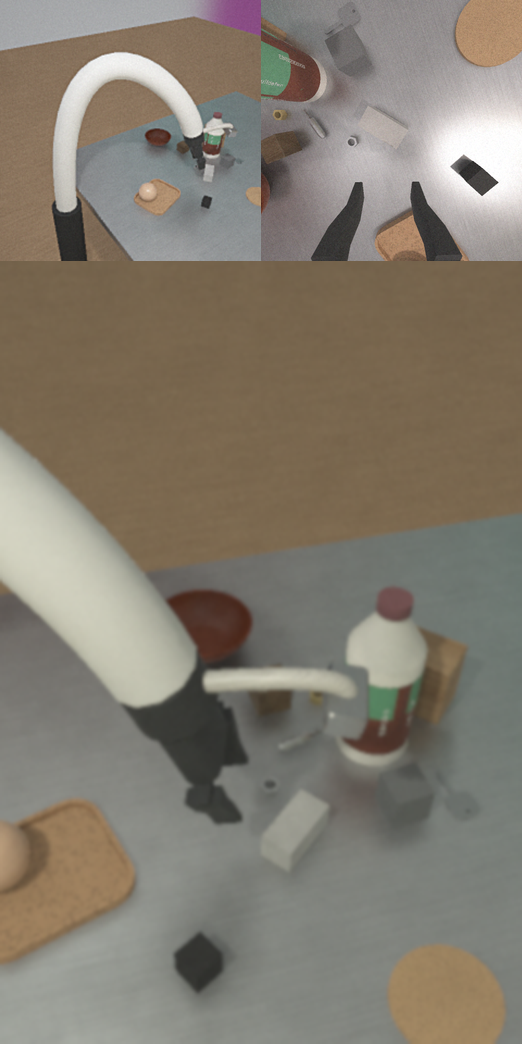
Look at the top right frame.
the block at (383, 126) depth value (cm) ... 17
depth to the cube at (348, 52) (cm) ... 16
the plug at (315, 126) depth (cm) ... 20
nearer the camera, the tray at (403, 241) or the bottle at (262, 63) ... bottle
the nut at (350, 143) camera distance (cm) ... 21
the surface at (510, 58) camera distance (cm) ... 17
